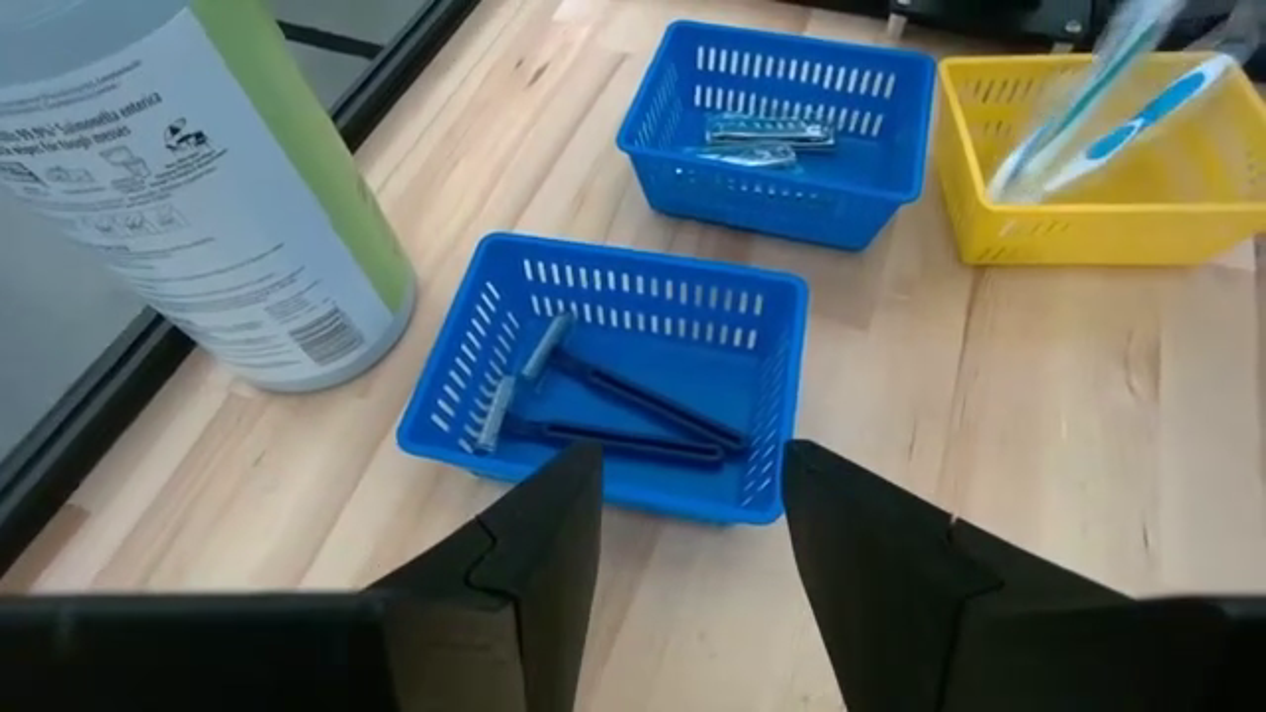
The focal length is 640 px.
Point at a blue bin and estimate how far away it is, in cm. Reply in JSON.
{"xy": [723, 68], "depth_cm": 38.6}
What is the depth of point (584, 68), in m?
0.45
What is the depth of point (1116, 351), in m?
0.32
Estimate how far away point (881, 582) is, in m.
0.07
